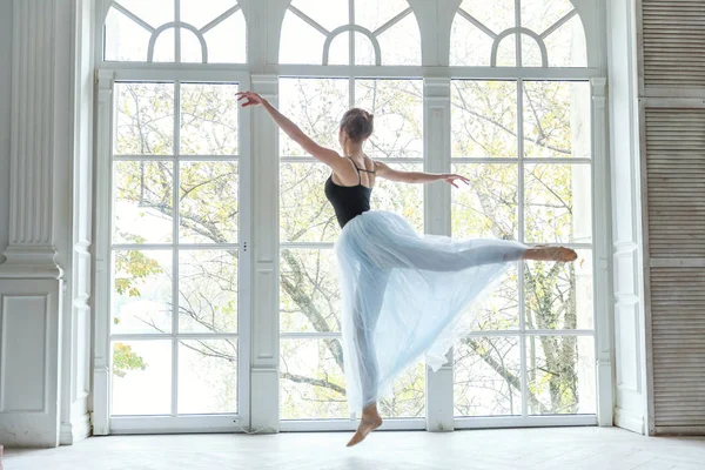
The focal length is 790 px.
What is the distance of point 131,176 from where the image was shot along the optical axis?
484 centimetres

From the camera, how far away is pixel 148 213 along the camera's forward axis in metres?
4.84

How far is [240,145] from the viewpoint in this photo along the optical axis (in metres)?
4.83

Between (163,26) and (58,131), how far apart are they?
97 centimetres

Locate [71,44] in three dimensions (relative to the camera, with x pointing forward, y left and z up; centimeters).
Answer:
(447, 159, 108)

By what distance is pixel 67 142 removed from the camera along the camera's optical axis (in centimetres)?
444

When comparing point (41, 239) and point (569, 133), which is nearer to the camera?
point (41, 239)

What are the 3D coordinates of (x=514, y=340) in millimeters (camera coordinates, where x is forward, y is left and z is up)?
(5094, -1041, -678)

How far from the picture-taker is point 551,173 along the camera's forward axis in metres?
5.10

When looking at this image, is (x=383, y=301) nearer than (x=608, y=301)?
Yes

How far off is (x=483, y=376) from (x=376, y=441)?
106 centimetres

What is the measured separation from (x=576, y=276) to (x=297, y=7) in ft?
8.13

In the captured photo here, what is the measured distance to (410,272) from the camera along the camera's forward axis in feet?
12.8

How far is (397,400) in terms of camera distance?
5062 millimetres

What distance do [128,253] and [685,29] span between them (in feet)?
11.9

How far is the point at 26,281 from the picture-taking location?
169 inches

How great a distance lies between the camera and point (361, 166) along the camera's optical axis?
4094mm

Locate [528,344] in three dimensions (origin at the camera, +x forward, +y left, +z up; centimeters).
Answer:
(498, -111, -69)

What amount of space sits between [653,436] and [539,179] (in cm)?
169

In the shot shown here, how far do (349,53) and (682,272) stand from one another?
7.85 ft
